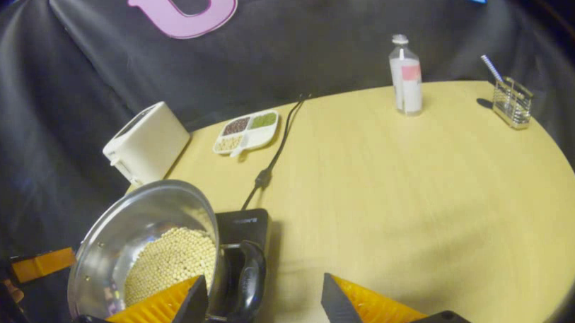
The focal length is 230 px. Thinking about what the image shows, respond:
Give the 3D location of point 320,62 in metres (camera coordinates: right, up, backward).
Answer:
(0.092, 0.302, -0.554)

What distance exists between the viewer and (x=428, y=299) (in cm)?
16.7

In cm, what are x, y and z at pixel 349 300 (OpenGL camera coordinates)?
(3.6, -8.2, -9.8)

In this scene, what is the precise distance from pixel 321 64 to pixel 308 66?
3.5 cm

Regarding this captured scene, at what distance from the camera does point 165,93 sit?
23.83 inches

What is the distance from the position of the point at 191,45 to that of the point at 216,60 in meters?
0.088

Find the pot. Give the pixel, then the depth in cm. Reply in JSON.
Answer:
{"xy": [128, 227], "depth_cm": 25.5}

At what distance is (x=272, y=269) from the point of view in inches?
10.19

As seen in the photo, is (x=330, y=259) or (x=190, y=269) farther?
(x=330, y=259)

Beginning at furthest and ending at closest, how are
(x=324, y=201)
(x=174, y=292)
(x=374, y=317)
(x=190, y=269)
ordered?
(x=324, y=201) > (x=190, y=269) > (x=174, y=292) > (x=374, y=317)

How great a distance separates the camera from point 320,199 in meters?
0.332

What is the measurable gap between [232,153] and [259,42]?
13.61 inches

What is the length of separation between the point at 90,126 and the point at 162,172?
1.057 ft

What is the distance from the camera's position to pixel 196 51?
522 millimetres

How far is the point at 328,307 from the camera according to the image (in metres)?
0.115

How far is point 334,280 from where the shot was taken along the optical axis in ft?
0.401

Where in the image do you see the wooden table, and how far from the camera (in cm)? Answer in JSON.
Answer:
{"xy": [431, 196], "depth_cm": 27.3}

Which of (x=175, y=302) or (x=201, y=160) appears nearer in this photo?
(x=175, y=302)

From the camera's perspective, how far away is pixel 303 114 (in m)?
0.557
